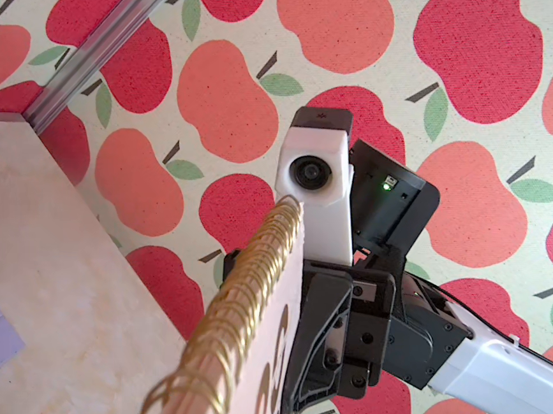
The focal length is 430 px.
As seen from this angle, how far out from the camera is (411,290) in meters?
0.296

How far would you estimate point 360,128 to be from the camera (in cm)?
69.0

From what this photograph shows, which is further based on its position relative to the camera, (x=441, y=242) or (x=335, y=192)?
(x=441, y=242)

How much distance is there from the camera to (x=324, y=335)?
20.4 cm

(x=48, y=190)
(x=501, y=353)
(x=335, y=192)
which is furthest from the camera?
(x=48, y=190)

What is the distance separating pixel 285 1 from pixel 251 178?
0.249 m

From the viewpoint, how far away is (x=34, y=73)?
64.2cm

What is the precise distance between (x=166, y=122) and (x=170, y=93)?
4.5cm

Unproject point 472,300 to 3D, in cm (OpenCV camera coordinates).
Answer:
(30.3, 14.2, 71.3)

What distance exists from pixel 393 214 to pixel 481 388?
14.5 centimetres

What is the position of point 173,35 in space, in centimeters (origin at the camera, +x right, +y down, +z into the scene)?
(-16.9, -25.4, 69.5)

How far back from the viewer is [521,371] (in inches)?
12.52

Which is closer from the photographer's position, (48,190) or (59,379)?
(59,379)

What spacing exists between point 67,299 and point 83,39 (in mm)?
401

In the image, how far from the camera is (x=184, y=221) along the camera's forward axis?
0.738 metres

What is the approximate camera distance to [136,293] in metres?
0.644

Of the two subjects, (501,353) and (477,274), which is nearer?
(501,353)

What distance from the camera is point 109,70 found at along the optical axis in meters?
0.713

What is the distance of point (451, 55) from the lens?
0.663 m

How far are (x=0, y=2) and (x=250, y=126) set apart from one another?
0.369 m

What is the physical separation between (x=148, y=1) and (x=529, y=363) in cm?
65.4

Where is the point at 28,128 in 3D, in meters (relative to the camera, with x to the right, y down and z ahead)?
(-0.397, -0.118, 0.648)

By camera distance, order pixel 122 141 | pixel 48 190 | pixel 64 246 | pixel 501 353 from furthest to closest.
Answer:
pixel 122 141 → pixel 48 190 → pixel 64 246 → pixel 501 353
